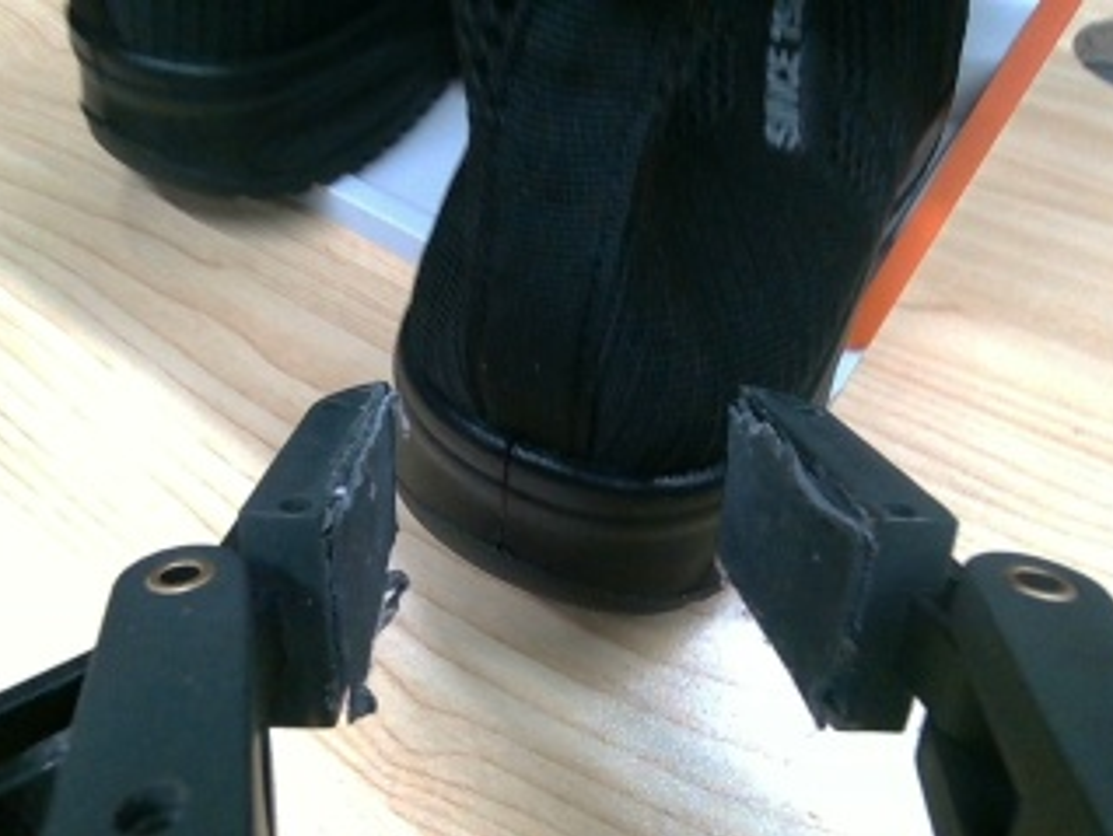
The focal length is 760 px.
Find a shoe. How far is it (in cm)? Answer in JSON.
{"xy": [250, 96], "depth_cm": 19.1}
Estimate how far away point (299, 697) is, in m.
0.08
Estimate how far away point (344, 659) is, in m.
0.08
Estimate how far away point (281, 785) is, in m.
0.15
